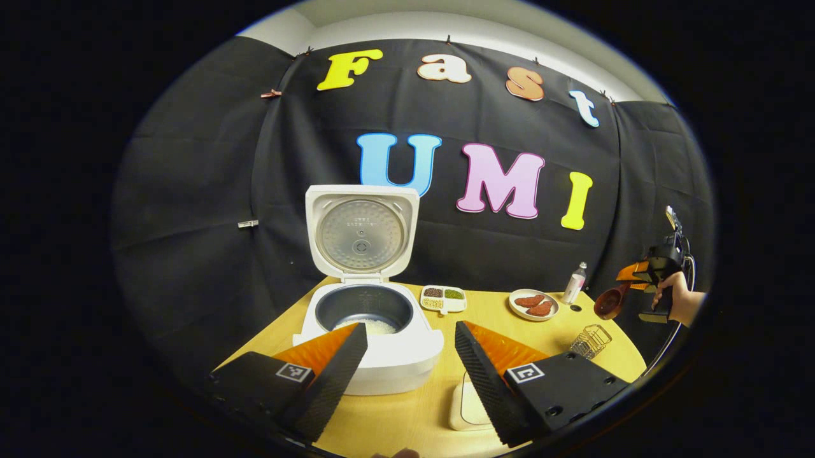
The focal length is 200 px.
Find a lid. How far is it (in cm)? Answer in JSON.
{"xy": [360, 215], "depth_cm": 42.4}
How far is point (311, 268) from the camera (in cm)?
89.6
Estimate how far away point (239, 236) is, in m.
0.67
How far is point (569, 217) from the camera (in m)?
0.69
